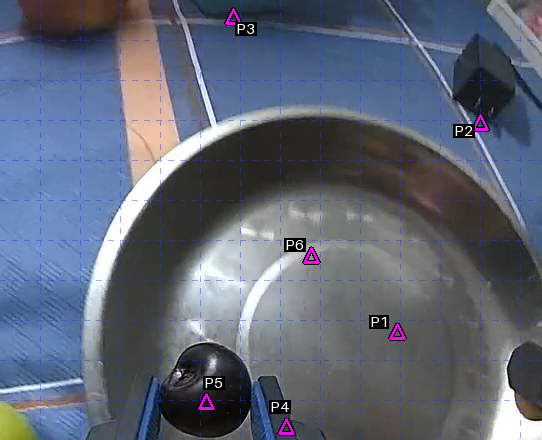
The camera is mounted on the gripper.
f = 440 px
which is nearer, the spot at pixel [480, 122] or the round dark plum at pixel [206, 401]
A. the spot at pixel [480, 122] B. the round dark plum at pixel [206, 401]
B
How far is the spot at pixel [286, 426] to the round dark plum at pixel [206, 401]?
2.6 centimetres
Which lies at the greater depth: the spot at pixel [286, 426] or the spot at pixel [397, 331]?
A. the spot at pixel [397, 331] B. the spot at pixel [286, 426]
A
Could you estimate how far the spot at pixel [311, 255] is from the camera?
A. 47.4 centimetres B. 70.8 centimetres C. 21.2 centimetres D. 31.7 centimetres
C
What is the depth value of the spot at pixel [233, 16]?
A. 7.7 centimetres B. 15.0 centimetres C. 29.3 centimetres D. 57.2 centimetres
C
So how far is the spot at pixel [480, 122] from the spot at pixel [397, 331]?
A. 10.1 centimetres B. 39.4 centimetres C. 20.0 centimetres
C
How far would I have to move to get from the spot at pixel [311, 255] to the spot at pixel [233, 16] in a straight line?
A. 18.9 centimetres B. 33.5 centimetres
A
